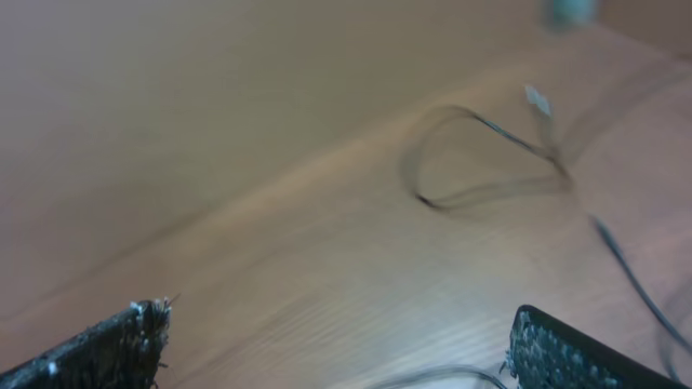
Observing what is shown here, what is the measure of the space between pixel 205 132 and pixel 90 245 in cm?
31.8

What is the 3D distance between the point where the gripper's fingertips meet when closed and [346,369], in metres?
0.34

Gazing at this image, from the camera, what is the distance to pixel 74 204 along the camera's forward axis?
0.57 meters

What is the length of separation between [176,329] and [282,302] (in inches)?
7.00

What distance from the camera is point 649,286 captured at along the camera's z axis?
0.34m

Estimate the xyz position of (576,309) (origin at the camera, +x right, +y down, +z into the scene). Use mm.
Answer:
(236, 118, 351)

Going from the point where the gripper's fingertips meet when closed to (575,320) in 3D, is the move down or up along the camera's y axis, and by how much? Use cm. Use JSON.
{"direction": "down", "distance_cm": 9.2}

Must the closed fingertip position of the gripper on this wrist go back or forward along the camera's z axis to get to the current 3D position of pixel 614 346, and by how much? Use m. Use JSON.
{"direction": "forward", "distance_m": 0.228}

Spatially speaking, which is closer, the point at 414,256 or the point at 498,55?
the point at 414,256

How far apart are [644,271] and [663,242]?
4.0cm

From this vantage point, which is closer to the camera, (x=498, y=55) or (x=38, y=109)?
(x=38, y=109)

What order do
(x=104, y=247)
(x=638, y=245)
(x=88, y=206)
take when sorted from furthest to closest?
(x=104, y=247) > (x=88, y=206) > (x=638, y=245)

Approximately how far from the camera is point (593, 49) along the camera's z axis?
0.55m

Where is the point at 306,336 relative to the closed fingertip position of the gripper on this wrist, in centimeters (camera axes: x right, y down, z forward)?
(-4.5, 14.5, 34.3)

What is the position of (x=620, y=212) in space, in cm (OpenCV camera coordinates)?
(31.3, 2.2, 39.1)

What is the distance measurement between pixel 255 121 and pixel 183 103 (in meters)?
0.11

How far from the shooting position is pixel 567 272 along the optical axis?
37.4 cm

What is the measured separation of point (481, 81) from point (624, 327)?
1.379ft

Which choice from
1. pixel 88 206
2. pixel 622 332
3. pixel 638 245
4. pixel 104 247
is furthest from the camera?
pixel 104 247

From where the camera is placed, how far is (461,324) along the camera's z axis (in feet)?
1.25

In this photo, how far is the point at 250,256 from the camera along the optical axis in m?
0.55

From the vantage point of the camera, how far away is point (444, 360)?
367 mm

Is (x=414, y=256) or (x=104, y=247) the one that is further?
(x=104, y=247)

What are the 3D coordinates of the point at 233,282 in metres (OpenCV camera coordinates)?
(-0.167, 0.137, 0.534)

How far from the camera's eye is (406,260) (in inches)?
17.75

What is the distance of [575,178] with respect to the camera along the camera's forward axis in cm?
43.4

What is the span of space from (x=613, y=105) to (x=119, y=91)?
678 millimetres
